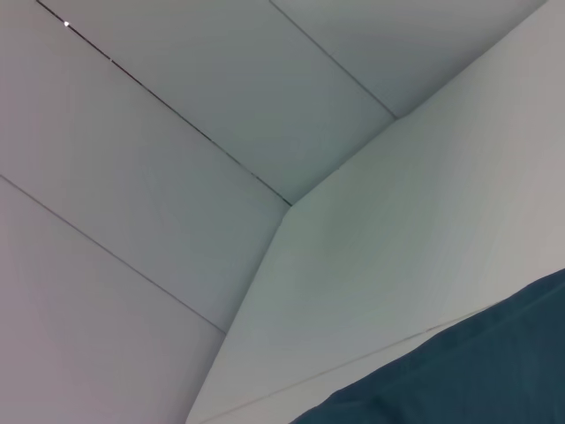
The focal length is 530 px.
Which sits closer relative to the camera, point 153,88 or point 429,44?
point 429,44

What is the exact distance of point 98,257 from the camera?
1.023 meters

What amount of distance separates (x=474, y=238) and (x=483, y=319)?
118 millimetres

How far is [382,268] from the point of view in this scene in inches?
27.53

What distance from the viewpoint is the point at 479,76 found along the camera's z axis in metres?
0.859

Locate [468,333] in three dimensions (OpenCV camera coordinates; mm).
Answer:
(160, 105, 476)

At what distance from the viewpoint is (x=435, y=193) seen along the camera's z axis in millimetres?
718

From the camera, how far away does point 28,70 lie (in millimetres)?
1066

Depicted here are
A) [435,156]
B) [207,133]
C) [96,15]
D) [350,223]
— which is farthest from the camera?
[207,133]

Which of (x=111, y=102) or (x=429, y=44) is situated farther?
(x=111, y=102)

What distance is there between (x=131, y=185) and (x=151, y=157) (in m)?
0.087

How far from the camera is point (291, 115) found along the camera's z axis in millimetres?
1142

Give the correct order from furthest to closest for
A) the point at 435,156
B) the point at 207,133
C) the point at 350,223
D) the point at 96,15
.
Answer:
the point at 207,133 > the point at 96,15 > the point at 350,223 > the point at 435,156

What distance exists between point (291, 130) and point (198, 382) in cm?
55.9

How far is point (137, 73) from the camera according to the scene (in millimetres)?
1172

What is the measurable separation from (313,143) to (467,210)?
0.606m

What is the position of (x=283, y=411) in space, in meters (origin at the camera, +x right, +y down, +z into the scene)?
(-0.005, 0.245, 0.668)

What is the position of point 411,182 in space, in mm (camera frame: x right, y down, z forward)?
(188, -48, 810)

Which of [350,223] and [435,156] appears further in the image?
[350,223]

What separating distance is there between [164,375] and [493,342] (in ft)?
2.362

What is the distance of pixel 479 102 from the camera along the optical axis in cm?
79.1

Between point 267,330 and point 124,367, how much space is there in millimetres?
277

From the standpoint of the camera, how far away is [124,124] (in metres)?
1.154
